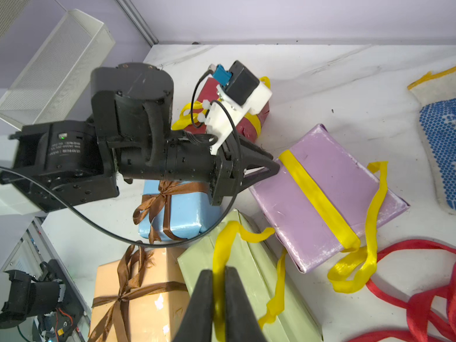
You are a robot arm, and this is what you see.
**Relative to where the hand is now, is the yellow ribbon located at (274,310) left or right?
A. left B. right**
B

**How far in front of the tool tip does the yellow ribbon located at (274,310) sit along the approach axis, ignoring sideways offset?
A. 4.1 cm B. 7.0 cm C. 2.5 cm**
B

